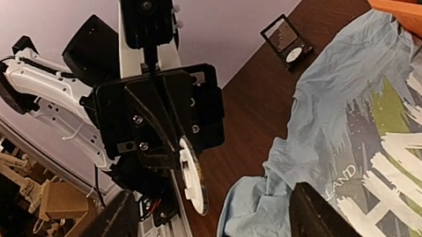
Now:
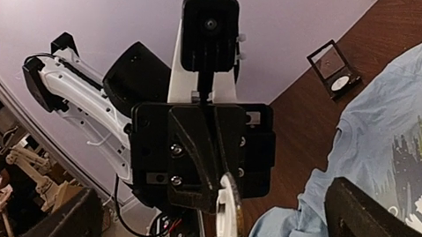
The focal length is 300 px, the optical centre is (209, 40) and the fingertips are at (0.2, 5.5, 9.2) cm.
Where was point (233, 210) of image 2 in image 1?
[193, 166]
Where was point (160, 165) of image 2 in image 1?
[127, 135]
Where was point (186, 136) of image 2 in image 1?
[143, 107]
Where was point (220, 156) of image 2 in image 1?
[175, 121]
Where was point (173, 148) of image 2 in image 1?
[135, 119]
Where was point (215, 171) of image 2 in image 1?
[173, 135]
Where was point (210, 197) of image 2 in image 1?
[174, 158]
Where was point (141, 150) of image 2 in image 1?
[108, 125]
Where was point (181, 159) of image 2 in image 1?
[144, 128]
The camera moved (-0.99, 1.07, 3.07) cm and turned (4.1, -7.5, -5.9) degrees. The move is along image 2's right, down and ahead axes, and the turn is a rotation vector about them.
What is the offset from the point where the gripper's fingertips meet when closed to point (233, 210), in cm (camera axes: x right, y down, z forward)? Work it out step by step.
In image 1: (193, 166)
Lens distortion: too large to triangulate
Depth by eye ≈ 9.8 cm
Right of the camera ≈ 0.9 cm
Down from the camera ≈ 6.3 cm
Offset = (right, down, depth) − fingertips = (0.9, 6.3, 9.8) − (0.2, 5.5, 9.2) = (0.7, 0.8, 0.6) cm
Would closing now pinch that exact spot? maybe
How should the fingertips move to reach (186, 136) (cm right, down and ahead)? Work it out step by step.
In image 1: (143, 107)
Lens distortion: too large to triangulate
Depth by eye ≈ 15.7 cm
Right of the camera ≈ -1.3 cm
Down from the camera ≈ 5.2 cm
Offset = (right, down, depth) − fingertips = (-1.3, 5.2, 15.7) − (0.2, 5.5, 9.2) = (-1.5, -0.3, 6.5) cm
Would closing now pinch that exact spot? no
